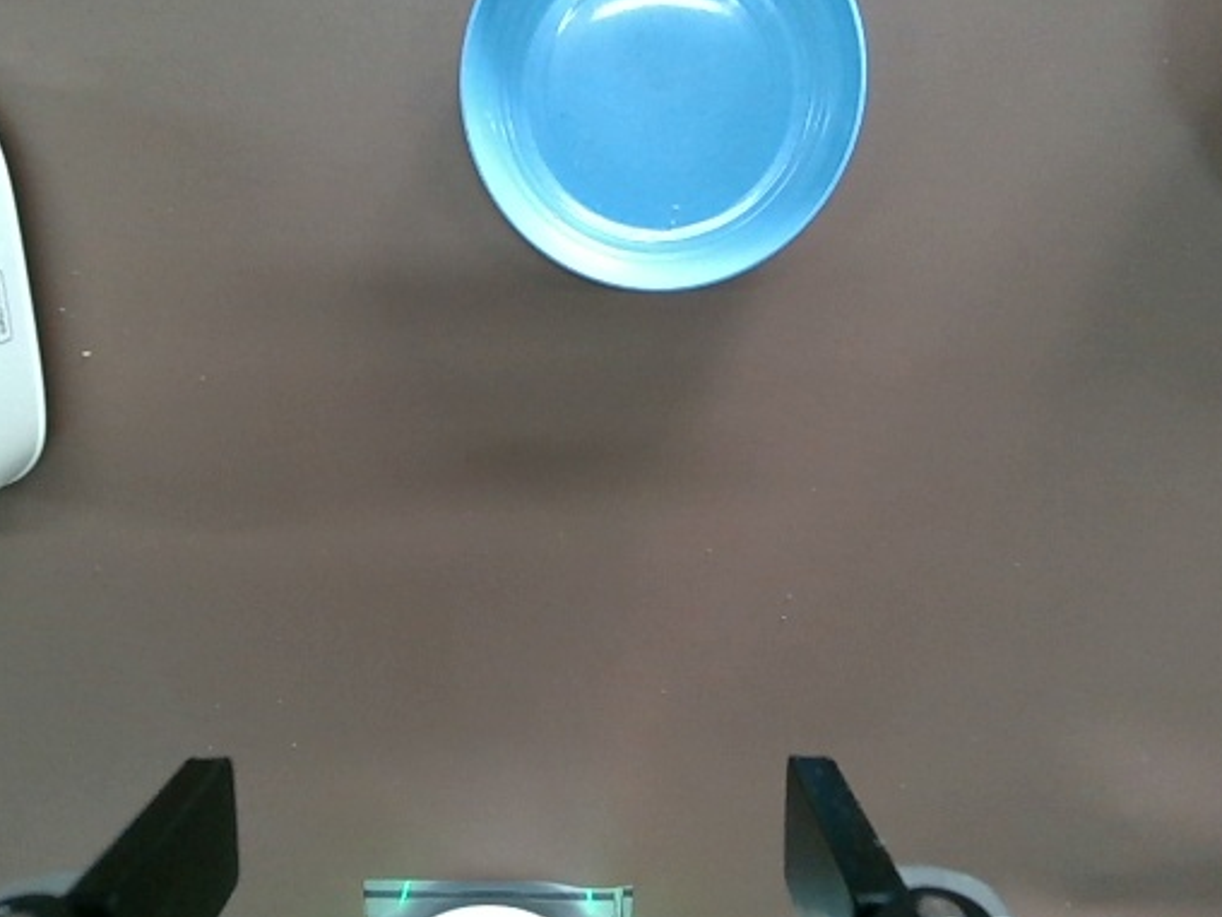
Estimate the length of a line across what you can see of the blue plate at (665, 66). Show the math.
Actual size ≈ 19.7 cm
Edge pixels: (460, 77), (864, 77)
Size in pixels = 864 - 460 = 404 px
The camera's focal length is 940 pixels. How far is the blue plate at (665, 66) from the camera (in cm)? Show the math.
Depth = focal length · actual size / size in pixels = 940 · 19.7 / 404 = 45.8 cm
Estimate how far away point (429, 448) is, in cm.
54.9
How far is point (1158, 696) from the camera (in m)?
0.612
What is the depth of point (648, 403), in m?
0.539
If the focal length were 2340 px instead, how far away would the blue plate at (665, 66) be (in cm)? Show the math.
Depth = focal length · actual size / size in pixels = 2340 · 19.7 / 404 = 114.1 cm
